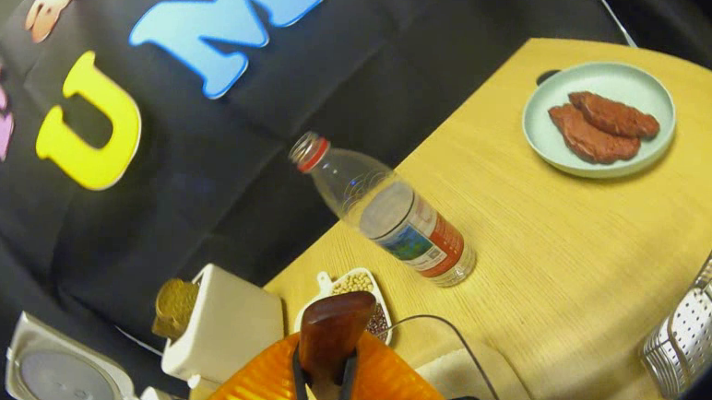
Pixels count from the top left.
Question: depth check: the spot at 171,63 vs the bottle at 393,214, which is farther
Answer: The spot at 171,63.

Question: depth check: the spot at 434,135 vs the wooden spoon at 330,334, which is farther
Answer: The spot at 434,135.

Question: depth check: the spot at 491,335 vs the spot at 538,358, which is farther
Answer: The spot at 491,335.

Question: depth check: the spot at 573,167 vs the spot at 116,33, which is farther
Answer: The spot at 116,33.

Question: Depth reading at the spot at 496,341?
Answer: ~8.5 inches.

